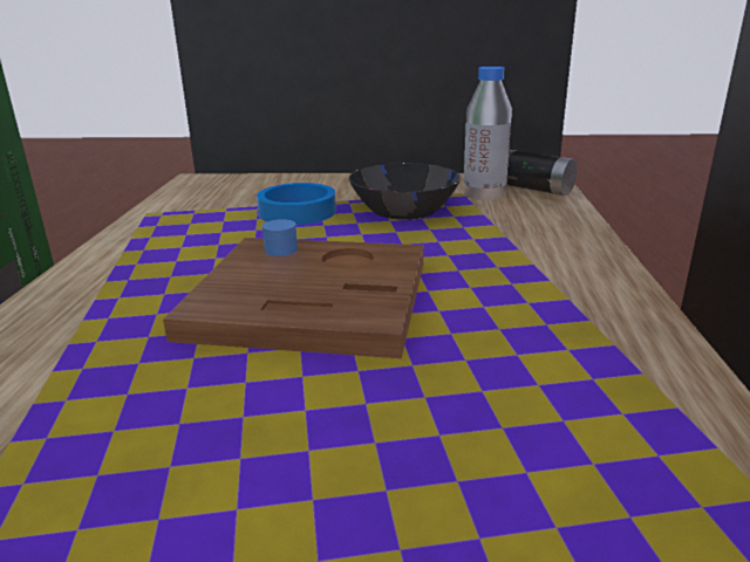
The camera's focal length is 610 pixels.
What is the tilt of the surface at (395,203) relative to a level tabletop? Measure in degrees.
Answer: 58 degrees.
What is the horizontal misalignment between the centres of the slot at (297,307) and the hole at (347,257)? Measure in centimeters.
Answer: 10.2 centimetres.
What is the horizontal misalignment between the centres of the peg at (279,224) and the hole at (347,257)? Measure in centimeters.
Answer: 6.7 centimetres.
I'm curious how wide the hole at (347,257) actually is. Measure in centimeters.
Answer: 4.7 centimetres.
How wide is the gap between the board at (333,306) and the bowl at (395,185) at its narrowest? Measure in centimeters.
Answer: 10.2 centimetres.
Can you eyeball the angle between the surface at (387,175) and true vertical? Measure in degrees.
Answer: 30 degrees.
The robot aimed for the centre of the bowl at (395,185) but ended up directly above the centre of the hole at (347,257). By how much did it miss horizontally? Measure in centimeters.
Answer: 20.8 centimetres.
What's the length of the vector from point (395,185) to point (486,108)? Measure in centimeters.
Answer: 14.5 centimetres.
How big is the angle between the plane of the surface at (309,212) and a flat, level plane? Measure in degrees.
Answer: 90 degrees.
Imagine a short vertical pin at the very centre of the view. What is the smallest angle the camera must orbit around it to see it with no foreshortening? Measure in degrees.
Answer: 25 degrees.
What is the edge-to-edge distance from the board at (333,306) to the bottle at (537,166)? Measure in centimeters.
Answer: 27.2 centimetres.
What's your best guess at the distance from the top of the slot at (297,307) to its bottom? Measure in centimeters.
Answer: 0.3 centimetres.
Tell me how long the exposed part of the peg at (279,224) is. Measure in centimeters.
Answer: 2.5 centimetres.
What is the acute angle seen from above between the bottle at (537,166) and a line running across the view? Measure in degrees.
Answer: 40 degrees.
